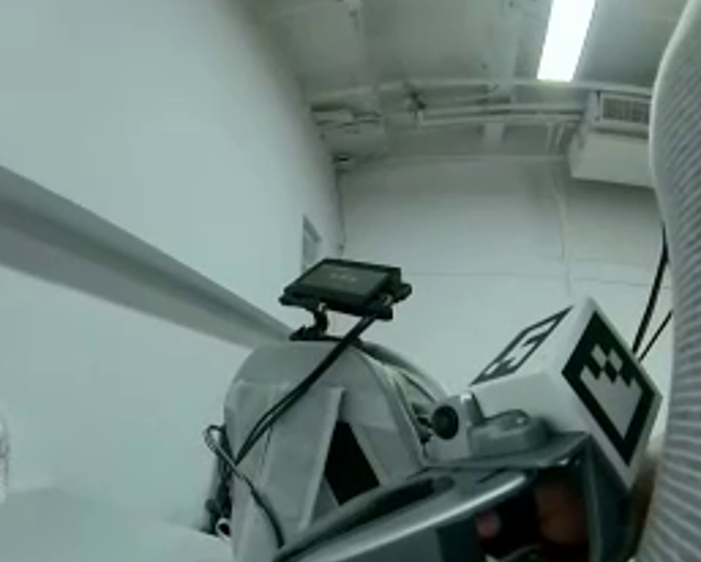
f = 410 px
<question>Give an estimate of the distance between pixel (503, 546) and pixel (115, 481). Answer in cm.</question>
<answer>Around 132.6 centimeters.</answer>
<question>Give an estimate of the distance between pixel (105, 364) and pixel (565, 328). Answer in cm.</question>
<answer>Around 124.4 centimeters.</answer>
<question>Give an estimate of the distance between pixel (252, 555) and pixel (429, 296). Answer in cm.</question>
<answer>Around 313.6 centimeters.</answer>
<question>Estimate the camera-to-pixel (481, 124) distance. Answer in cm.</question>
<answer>Around 338.0 centimeters.</answer>
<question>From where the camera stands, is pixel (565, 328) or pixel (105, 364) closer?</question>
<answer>Pixel (565, 328).</answer>
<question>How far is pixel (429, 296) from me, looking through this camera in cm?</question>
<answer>Around 342.0 centimeters.</answer>
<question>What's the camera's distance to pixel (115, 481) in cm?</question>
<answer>Around 106.2 centimeters.</answer>
